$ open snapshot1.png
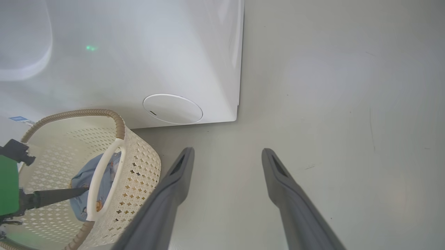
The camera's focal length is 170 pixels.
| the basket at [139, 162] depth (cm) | 28.4 |
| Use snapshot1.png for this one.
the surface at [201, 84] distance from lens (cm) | 24.9 |
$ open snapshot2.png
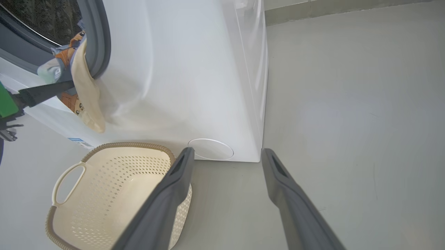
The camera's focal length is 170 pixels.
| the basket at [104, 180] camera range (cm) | 46.2 |
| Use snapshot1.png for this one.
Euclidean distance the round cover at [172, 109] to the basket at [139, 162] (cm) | 11.0 |
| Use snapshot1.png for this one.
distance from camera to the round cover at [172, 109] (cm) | 32.2 |
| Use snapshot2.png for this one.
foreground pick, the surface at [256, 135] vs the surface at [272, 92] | surface at [256, 135] |
